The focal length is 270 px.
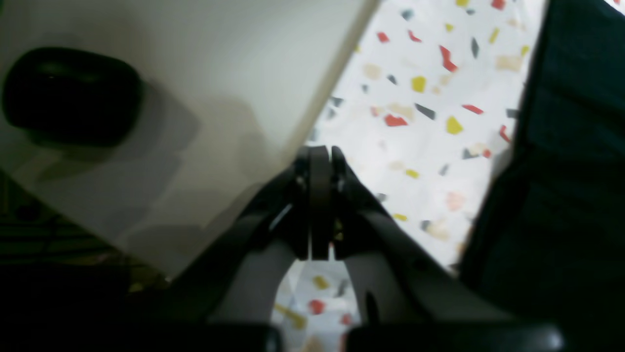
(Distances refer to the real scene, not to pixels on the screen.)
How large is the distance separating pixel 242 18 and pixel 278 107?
0.265 ft

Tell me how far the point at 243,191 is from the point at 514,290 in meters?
0.184

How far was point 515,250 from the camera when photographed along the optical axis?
0.166 metres

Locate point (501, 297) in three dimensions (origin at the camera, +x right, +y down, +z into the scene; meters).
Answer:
(0.113, 0.073, 0.162)

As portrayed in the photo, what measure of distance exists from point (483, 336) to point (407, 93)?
174 millimetres

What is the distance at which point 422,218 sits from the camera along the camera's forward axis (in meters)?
0.174

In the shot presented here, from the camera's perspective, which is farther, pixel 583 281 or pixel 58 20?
pixel 58 20

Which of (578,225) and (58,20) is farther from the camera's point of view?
(58,20)

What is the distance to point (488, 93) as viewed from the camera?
18.3 centimetres

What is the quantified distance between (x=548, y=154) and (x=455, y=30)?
0.108m

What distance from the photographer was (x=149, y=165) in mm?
191

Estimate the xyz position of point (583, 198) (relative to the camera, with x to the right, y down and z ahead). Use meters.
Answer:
(0.173, 0.013, 0.169)

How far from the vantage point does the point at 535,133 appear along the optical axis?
17.7 centimetres

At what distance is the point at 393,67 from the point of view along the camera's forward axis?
0.186 meters

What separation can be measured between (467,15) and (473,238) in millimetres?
160

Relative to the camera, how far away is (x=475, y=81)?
0.185 metres

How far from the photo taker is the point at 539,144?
176 mm

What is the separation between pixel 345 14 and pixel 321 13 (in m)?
0.019

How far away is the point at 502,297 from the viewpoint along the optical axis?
162 millimetres

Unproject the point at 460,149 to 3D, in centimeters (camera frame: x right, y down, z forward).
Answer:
(9.6, -2.0, 17.9)
